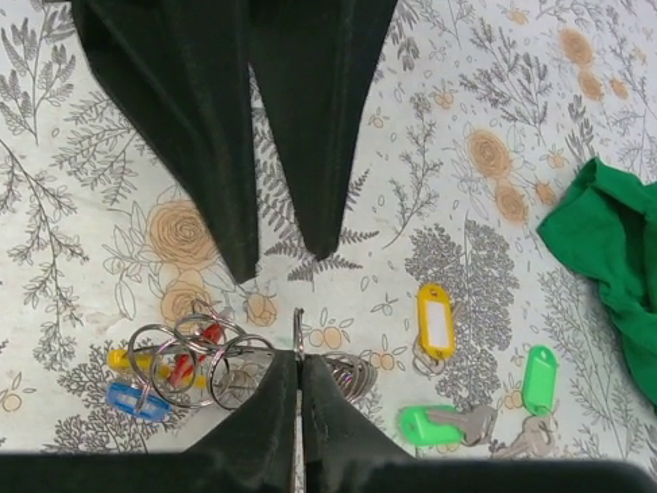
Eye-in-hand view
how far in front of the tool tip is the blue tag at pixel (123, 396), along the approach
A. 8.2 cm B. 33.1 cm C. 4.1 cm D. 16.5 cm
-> C
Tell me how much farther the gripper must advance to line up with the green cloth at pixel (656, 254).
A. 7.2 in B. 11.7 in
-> A
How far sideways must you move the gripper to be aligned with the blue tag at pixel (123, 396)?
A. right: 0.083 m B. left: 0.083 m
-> B
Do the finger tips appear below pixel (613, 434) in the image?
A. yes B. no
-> B
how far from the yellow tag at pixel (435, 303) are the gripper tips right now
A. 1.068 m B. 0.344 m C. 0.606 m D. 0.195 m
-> D
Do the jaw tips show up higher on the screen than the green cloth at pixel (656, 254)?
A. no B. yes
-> A
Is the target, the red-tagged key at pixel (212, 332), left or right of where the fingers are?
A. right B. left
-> B
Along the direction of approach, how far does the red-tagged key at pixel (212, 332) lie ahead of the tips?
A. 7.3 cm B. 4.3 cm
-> A
